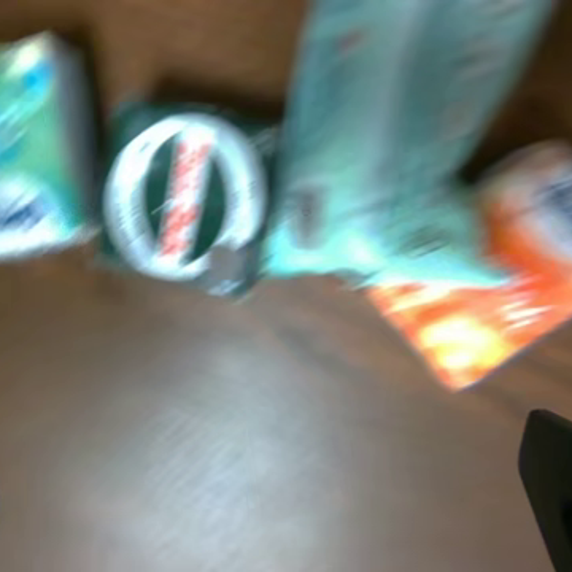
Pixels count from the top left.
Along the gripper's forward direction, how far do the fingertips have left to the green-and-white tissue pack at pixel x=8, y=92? ~0.12 metres.
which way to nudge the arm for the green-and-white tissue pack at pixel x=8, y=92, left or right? Left.
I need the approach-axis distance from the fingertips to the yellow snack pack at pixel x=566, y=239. ~0.08 metres.
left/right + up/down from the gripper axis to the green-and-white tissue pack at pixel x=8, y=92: Left by 0.08 metres, up by 0.06 metres.
